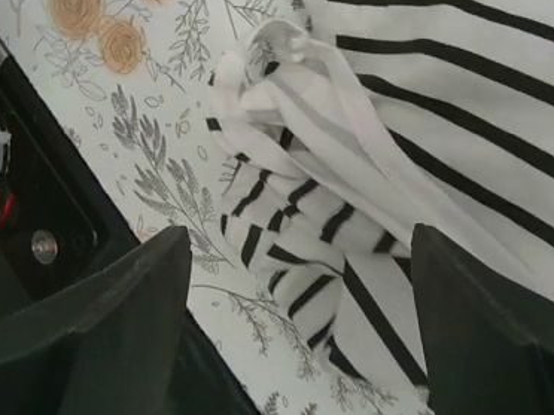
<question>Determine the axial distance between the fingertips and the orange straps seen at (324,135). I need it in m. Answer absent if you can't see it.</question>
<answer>absent</answer>
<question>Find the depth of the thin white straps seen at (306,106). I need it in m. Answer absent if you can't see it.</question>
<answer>0.210 m.</answer>
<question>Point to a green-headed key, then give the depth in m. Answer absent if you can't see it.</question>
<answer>absent</answer>
